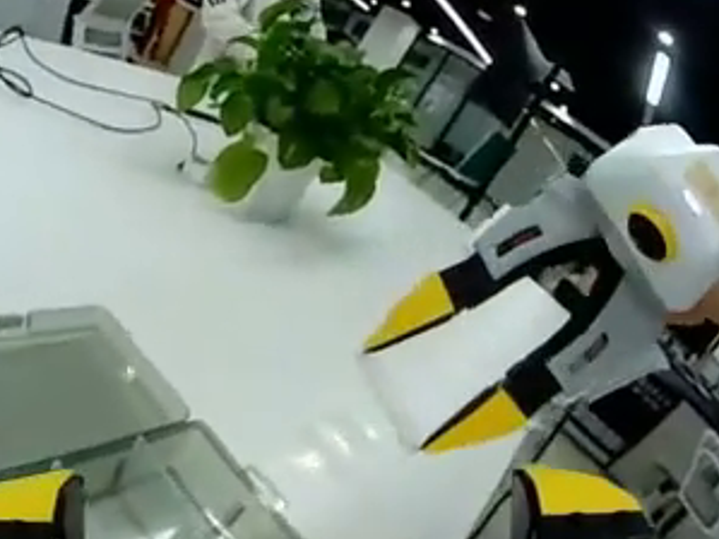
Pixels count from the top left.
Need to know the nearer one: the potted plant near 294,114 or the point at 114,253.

The point at 114,253

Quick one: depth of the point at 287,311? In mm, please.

564 millimeters

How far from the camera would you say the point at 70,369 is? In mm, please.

282 millimeters

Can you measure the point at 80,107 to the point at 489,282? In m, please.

0.735 meters

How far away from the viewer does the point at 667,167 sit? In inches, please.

6.5 inches

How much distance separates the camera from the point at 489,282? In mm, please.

228 millimeters

